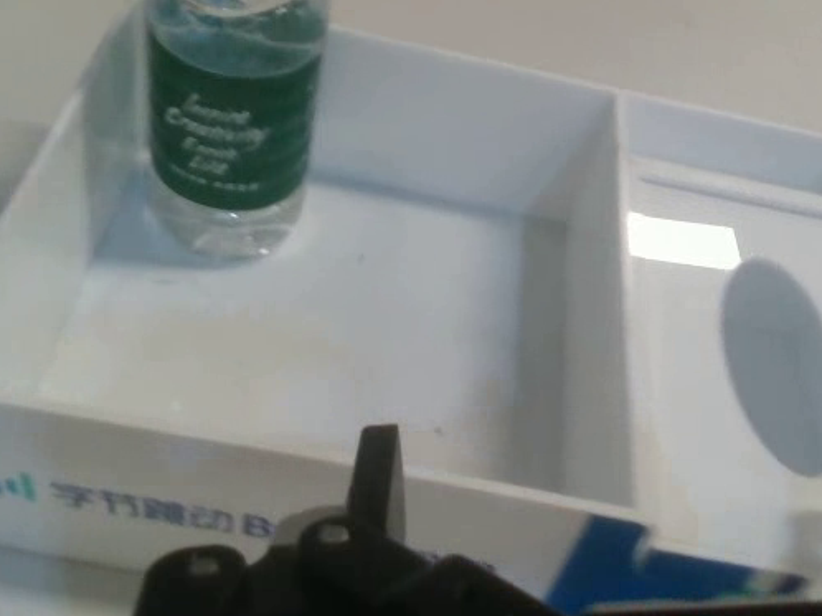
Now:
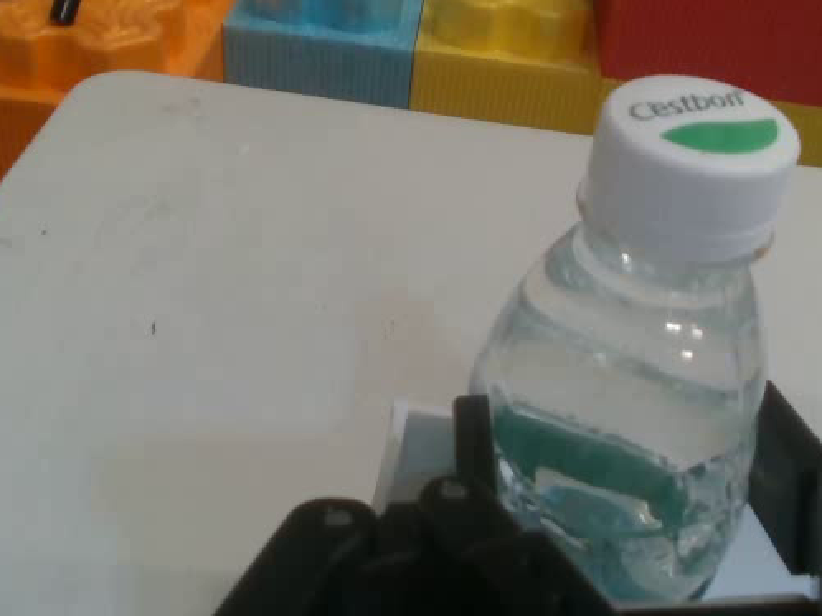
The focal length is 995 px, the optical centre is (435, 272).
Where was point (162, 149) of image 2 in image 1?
out of view
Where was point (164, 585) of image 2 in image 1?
out of view
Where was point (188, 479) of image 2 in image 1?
[15, 74]
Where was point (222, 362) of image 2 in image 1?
[46, 7]
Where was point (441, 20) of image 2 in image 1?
out of view
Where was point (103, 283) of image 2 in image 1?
out of view
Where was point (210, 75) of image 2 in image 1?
out of view
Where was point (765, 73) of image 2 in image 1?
out of view
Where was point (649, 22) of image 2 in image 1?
out of view
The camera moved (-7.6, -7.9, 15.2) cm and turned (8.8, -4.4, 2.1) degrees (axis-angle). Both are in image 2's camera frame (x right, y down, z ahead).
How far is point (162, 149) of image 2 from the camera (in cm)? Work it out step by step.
Match in image 1: out of view, so can't triangulate
Depth ≈ 47.1 cm
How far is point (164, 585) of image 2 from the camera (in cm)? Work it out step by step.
Match in image 1: out of view, so can't triangulate
Depth ≈ 29.5 cm
